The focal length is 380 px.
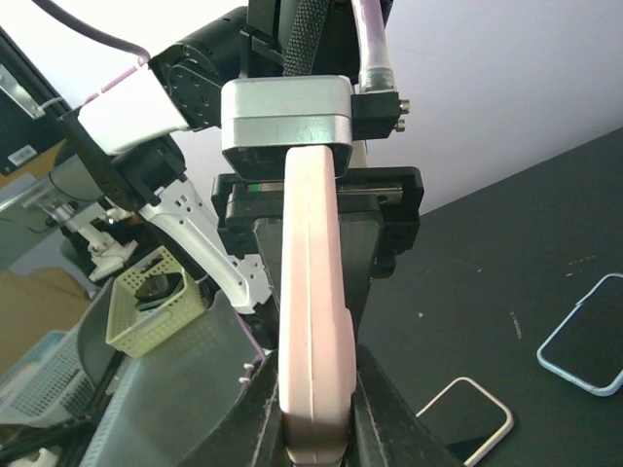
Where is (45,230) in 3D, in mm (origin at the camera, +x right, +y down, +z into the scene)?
(-606, -11, 870)

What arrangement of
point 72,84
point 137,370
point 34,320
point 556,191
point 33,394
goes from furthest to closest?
point 34,320 > point 33,394 > point 137,370 > point 72,84 > point 556,191

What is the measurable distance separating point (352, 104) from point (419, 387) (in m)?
0.444

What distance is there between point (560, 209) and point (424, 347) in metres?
0.314

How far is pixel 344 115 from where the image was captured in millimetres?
119

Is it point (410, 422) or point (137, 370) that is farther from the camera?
point (137, 370)

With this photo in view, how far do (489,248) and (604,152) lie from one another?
275mm

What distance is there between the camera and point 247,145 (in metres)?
0.121

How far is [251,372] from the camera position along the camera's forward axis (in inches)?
25.10

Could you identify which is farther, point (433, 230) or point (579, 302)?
point (433, 230)

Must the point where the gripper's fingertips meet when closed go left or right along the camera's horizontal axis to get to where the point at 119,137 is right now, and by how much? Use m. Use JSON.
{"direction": "left", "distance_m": 0.191}

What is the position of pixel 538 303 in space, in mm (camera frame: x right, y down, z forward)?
(298, 88, 487)

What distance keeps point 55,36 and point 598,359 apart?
0.912 meters

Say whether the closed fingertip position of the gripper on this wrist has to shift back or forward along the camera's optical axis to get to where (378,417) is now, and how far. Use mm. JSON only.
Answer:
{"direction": "back", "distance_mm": 31}

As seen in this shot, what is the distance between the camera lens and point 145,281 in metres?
1.046

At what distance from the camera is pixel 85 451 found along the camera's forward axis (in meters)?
0.701

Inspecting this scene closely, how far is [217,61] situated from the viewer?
235mm

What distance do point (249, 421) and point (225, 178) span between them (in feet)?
0.445

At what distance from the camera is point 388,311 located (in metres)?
0.606

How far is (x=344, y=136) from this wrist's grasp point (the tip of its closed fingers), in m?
0.069

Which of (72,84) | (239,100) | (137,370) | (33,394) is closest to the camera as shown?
(239,100)

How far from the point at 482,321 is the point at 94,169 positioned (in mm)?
514

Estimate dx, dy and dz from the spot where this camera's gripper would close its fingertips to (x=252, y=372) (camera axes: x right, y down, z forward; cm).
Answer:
(-9.5, 19.8, 54.3)

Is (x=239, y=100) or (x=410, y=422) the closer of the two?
(x=410, y=422)

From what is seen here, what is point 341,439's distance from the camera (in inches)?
2.86

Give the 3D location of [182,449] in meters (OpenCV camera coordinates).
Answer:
(-0.195, 0.333, 0.587)

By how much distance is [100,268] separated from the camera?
1.384 m
